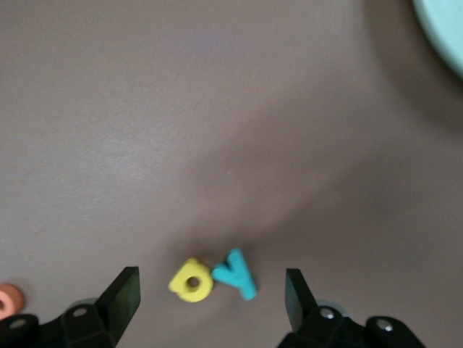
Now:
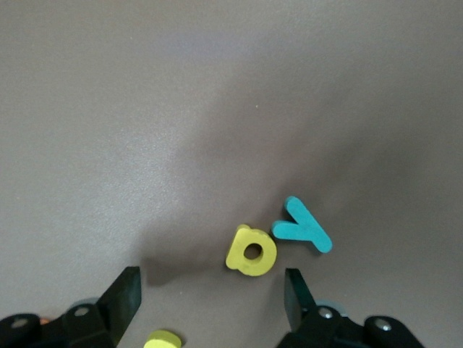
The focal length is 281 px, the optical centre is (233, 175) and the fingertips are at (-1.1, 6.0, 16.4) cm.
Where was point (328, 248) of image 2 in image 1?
[250, 296]
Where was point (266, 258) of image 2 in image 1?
[201, 291]
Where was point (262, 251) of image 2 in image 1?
[200, 285]
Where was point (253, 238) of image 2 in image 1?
[196, 272]
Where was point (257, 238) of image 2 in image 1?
[199, 273]
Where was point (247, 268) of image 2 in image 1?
[183, 294]
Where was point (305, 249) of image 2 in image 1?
[234, 293]
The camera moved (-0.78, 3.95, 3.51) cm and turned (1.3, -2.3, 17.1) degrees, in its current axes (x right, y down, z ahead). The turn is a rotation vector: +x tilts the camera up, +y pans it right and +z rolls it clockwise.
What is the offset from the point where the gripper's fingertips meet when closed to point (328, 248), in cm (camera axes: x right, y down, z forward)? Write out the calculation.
In image 1: (250, 296)
Lens distortion: small
Corrected for the turn = (250, 296) rotated by (-1.3, 2.3, -17.1) degrees = (298, 292)
Disparity in y = 292 − 248 = 44 px
Pixels from centre = 292 − 175 = 117 px
Depth = (focal length × move down − pixels from centre × move ahead) ÷ disparity = (281 × 3.95 − 117 × 3.51) ÷ 44 = (1109.95 − 410.67) ÷ 44 = 699.28 ÷ 44 = 15.9 cm
Right of the camera = (x − centre x) × depth ÷ focal length = (328 − 233) × 15.9 ÷ 281 = 5.4 cm
Down from the camera = (y − centre y) × depth ÷ focal length = (248 − 175) × 15.9 ÷ 281 = 4.1 cm
Offset = (right, down, depth) − fingertips = (5.4, 4.1, 15.9) − (-1.1, 6.0, 16.4) = (6.5, -1.9, -0.5) cm
Between the fingers? no
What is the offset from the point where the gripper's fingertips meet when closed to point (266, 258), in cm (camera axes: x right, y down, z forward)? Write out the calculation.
In image 1: (201, 291)
Lens distortion: small
Corrected for the turn = (201, 291) rotated by (-1.3, 2.3, -17.1) degrees = (249, 301)
Disparity in y = 301 − 258 = 43 px
Pixels from centre = 301 − 175 = 126 px
Depth = (focal length × move down − pixels from centre × move ahead) ÷ disparity = (281 × 3.95 − 126 × 3.51) ÷ 43 = (1109.95 − 442.26) ÷ 43 = 667.69 ÷ 43 = 15.5 cm
Right of the camera = (x − centre x) × depth ÷ focal length = (266 − 233) × 15.5 ÷ 281 = 1.8 cm
Down from the camera = (y − centre y) × depth ÷ focal length = (258 − 175) × 15.5 ÷ 281 = 4.6 cm
Offset = (right, down, depth) − fingertips = (1.8, 4.6, 15.5) − (-1.1, 6.0, 16.4) = (2.9, -1.4, -0.9) cm
Between the fingers? maybe
